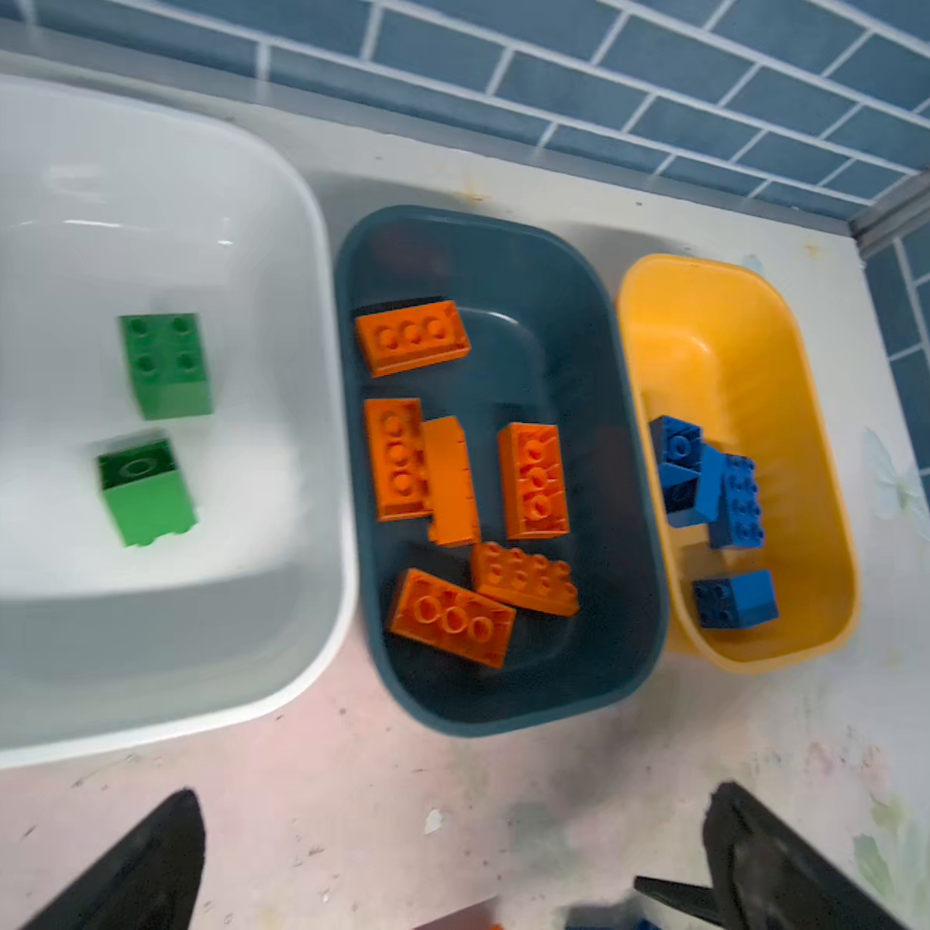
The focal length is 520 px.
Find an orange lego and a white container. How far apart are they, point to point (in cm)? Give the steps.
Orange lego: pixel (449, 618), depth: about 28.6 cm
White container: pixel (46, 208), depth: about 25.0 cm
Offset in the image plane: about 27.1 cm
Depth offset = 28.6 - 25.0 = 3.6 cm
Distance = sqrt(offset in the image plane^2 + depth offset^2) = sqrt(27.1^2 + 3.6^2) = 27.3 cm
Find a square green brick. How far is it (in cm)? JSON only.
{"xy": [164, 343], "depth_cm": 23.2}
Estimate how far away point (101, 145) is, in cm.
23.2
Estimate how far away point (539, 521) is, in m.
0.318
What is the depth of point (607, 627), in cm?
30.5
